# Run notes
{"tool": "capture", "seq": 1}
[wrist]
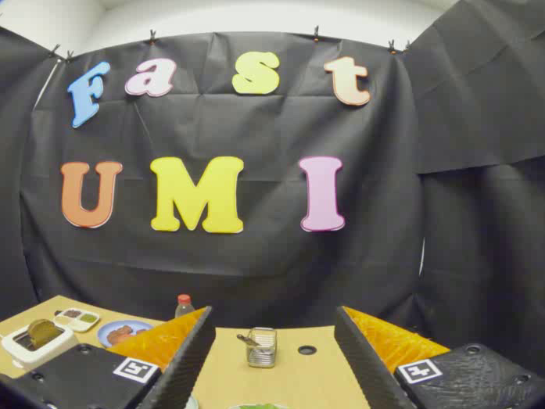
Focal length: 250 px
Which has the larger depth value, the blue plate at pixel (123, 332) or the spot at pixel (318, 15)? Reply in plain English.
Farther: the spot at pixel (318, 15)
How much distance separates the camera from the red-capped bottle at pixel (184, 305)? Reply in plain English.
Its depth is about 564 millimeters.
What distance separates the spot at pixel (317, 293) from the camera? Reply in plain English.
Roughly 936 millimeters from the viewpoint.
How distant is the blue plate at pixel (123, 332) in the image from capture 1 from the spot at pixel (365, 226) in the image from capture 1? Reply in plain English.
I get 980 millimeters.
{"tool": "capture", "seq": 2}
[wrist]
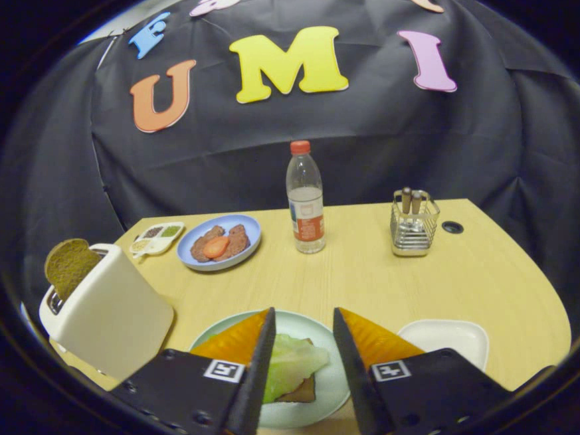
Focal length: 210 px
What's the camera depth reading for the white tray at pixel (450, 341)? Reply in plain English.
Estimated at 169 millimeters.
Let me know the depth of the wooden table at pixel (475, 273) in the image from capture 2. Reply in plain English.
Approximately 263 millimeters.
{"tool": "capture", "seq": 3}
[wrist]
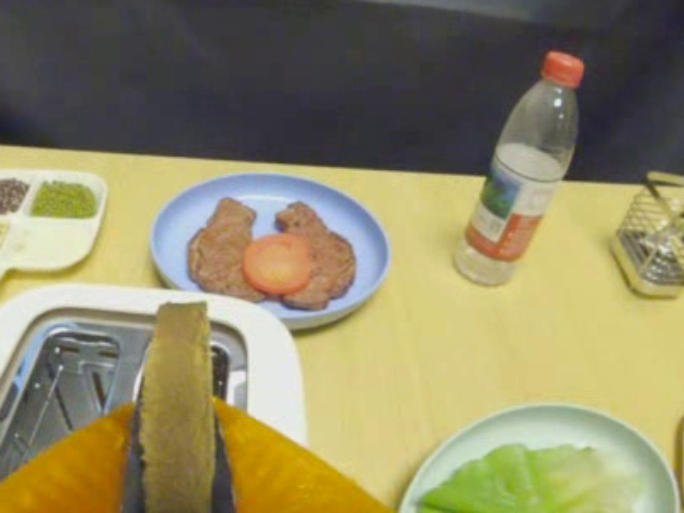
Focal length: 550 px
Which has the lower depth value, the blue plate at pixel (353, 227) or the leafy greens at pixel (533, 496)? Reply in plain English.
The leafy greens is in front.
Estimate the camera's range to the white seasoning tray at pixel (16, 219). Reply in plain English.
441 millimeters, roughly.
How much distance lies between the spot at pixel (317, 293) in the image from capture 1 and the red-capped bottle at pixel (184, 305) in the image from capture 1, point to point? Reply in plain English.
Close to 558 millimeters.
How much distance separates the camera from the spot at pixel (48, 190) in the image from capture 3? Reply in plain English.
492 millimeters from the camera.
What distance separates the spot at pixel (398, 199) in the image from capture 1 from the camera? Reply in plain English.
Looks like 884 millimeters.
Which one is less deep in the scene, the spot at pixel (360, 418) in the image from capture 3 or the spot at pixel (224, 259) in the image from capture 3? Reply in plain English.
The spot at pixel (360, 418) in the image from capture 3 is in front.
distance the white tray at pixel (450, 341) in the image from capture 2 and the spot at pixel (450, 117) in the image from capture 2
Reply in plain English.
~752 millimeters
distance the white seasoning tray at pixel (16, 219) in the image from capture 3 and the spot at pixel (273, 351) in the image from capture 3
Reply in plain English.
Looks like 375 millimeters.
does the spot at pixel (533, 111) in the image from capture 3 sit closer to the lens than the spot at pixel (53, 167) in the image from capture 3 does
Yes.
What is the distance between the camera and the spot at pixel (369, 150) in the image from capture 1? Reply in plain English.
899 millimeters from the camera.
